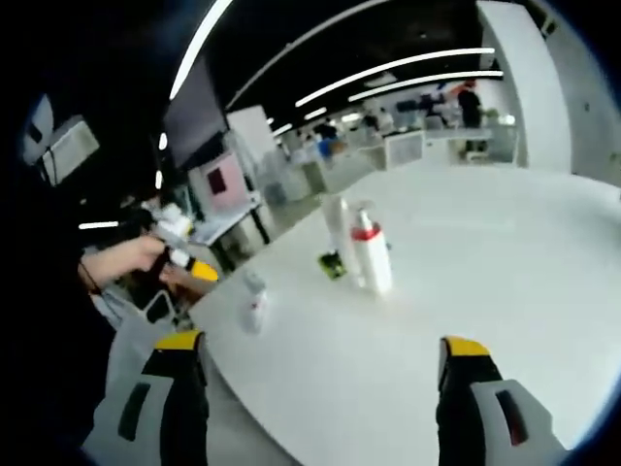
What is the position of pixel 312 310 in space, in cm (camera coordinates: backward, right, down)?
(-37.4, -1.9, 12.6)

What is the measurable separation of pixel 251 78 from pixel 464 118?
413.5 cm

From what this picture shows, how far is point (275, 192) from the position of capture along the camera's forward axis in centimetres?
423.4

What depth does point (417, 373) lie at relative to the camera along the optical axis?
202 mm

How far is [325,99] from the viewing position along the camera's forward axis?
401.6cm

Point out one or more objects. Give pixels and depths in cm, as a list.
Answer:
- tube [336, 236]: 34.7 cm

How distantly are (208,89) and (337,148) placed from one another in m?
2.752

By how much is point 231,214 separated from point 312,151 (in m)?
2.679

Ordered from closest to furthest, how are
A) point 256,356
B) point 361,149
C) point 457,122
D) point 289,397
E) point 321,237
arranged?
point 289,397 < point 256,356 < point 321,237 < point 361,149 < point 457,122

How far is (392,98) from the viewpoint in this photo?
11.477ft

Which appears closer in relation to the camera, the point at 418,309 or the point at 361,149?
the point at 418,309

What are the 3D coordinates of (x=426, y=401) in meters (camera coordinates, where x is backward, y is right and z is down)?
(-0.164, 0.120, 0.184)

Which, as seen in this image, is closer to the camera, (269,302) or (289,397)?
(289,397)

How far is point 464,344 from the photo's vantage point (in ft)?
0.244

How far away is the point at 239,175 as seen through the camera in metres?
0.720

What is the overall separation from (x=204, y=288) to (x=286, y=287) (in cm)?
148.4

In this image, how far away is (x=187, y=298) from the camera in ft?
4.899

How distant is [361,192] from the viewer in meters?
0.887
